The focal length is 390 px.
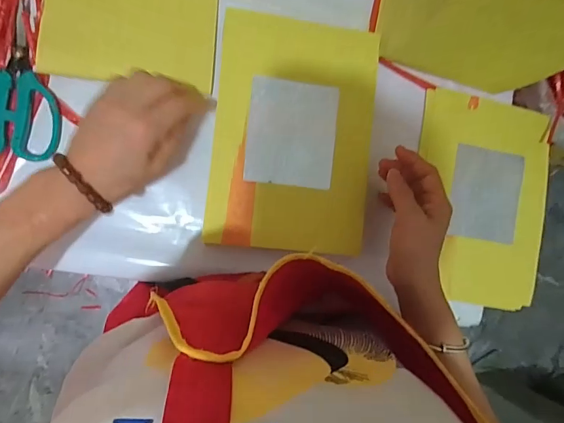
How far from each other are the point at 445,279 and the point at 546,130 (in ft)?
0.716

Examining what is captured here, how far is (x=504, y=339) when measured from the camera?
4.938 ft

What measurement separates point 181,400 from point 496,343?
1.661 metres

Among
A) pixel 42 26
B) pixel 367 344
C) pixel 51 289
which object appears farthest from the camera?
pixel 51 289

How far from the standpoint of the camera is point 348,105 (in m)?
0.405

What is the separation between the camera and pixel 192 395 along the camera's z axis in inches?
6.10

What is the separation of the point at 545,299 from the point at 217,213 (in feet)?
5.304

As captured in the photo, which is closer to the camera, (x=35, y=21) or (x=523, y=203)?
(x=35, y=21)

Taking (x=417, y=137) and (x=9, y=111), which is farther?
(x=417, y=137)

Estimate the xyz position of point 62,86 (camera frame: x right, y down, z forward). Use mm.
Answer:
(-218, -125, 385)

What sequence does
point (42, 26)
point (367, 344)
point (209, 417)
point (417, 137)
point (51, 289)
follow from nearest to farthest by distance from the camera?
point (209, 417) < point (367, 344) < point (42, 26) < point (417, 137) < point (51, 289)

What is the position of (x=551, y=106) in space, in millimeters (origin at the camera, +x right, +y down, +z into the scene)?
(325, -127, 474)

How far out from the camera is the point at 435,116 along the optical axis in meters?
0.443

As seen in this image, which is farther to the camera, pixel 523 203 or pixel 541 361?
pixel 541 361

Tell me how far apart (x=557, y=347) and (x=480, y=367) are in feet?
1.099

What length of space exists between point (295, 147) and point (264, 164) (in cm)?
3.5

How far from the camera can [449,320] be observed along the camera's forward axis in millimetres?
342

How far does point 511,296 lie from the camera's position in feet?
1.553

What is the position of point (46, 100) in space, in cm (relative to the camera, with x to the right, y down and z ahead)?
(-22.8, -10.7, 37.6)

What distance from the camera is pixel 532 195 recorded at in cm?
46.2

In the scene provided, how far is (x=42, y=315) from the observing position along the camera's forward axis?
3.963ft

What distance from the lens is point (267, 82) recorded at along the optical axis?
15.29 inches
